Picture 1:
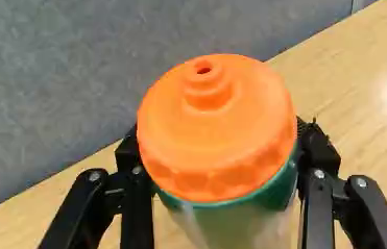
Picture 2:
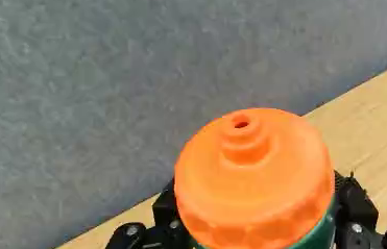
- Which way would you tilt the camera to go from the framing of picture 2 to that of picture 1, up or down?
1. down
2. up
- 1
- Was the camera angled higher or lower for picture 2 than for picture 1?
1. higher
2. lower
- 1
